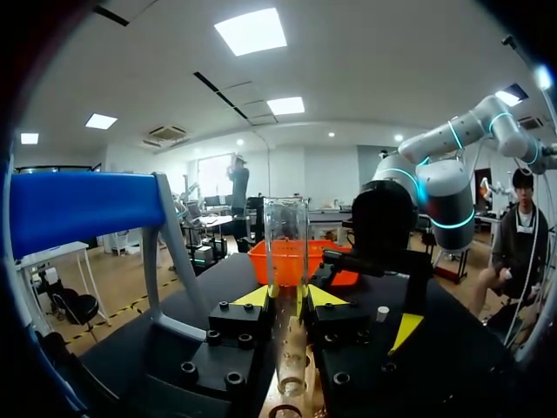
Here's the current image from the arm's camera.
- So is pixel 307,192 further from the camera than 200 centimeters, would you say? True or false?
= true
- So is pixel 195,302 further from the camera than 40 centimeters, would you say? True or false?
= false
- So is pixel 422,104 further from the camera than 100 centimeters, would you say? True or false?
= true
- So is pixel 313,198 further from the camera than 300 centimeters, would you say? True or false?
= true
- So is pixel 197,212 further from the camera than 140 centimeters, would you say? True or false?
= true
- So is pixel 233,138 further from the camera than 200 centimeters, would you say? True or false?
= true
